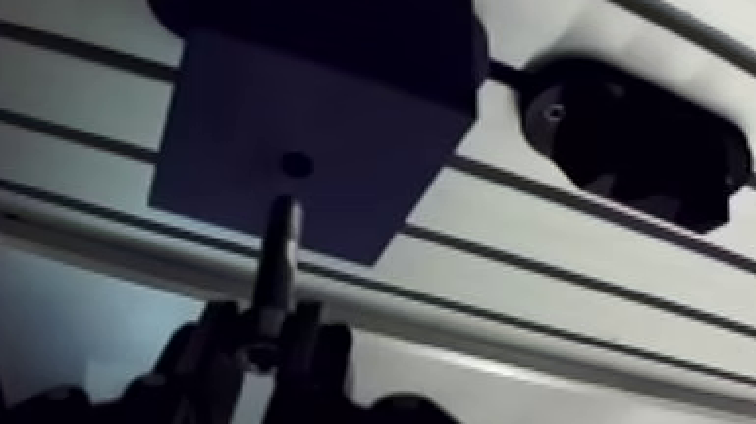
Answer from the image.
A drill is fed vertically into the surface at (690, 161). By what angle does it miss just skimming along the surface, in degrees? 15°
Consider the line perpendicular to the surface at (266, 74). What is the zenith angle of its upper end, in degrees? 1°
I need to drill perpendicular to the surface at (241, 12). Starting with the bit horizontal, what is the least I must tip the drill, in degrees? 0°
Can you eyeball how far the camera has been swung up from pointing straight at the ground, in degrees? 51°
